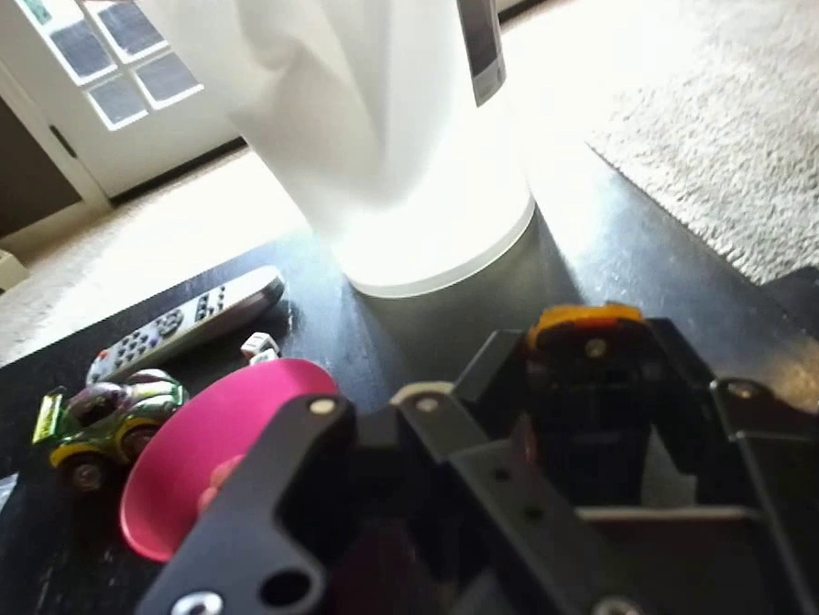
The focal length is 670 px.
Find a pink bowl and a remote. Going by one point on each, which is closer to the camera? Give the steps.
Pink bowl: at (209, 433), depth ≈ 38.5 cm
Remote: at (213, 313), depth ≈ 51.1 cm
Compare the depths: 38.5 < 51.1
Closer: pink bowl
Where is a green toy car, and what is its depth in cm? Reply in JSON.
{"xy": [99, 433], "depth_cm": 41.9}
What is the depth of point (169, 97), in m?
2.66
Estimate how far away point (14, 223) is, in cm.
255.6
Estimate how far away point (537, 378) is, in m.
0.16
